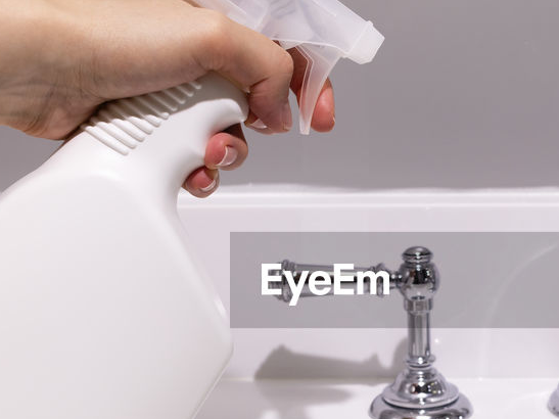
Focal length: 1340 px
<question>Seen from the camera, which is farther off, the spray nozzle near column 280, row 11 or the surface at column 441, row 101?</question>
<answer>Farther: the surface at column 441, row 101</answer>
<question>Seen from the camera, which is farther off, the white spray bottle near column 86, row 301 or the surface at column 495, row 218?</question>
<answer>Farther: the surface at column 495, row 218</answer>
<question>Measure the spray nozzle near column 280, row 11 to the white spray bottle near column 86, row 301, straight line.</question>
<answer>The distance is about 0.161 m.</answer>
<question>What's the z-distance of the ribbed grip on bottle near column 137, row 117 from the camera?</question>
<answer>Approximately 0.563 m.</answer>
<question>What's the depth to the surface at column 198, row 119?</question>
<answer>About 0.574 m.</answer>
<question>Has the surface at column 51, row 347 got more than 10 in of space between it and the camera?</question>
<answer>Yes.</answer>
